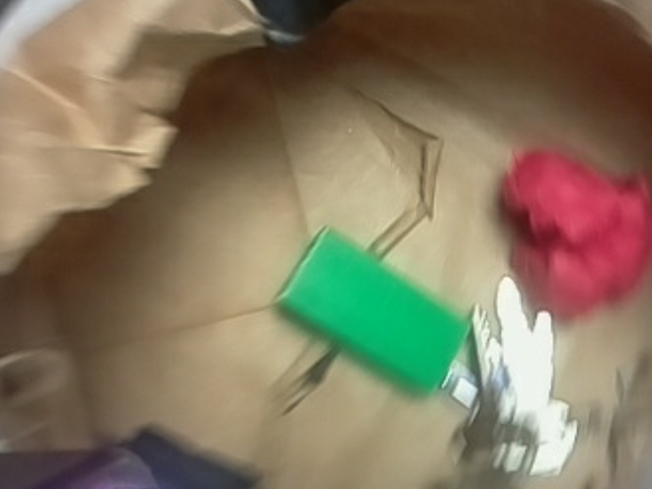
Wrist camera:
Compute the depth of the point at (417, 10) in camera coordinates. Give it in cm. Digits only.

22.8

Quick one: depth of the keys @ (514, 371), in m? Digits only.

0.222

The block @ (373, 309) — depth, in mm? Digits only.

218

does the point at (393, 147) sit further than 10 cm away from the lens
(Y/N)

Y.

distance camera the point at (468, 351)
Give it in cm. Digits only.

22.4

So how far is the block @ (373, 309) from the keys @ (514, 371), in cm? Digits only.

5.5

